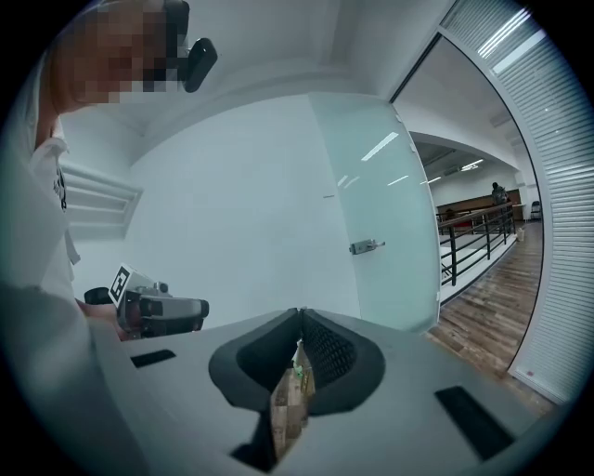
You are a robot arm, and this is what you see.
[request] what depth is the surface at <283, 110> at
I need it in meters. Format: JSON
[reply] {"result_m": 0.963}
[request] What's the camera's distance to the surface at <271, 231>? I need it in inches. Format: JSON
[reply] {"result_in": 36.3}
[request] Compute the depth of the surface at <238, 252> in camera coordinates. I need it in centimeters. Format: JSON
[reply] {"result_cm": 91.4}
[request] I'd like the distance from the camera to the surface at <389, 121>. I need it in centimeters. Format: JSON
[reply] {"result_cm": 93.1}
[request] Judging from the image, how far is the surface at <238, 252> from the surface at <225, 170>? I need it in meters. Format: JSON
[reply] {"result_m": 0.635}
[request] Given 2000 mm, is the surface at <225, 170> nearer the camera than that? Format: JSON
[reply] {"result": true}
